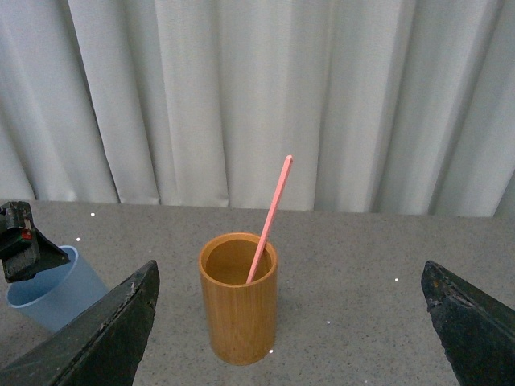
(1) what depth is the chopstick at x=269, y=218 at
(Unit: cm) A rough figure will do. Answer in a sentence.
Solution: From where the picture was taken, the chopstick at x=269, y=218 is about 34 cm away.
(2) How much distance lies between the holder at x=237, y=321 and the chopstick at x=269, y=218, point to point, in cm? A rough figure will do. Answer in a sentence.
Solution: The holder at x=237, y=321 and the chopstick at x=269, y=218 are 11 cm apart.
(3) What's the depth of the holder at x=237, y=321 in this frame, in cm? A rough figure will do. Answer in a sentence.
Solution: Looking through the camera, the holder at x=237, y=321 is about 32 cm away.
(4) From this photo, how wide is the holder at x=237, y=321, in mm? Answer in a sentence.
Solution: Side to side, the width of the holder at x=237, y=321 is about 74 mm.
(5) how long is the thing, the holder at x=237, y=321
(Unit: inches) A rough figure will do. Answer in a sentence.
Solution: Tip to tip, the holder at x=237, y=321 measures about 6 in.
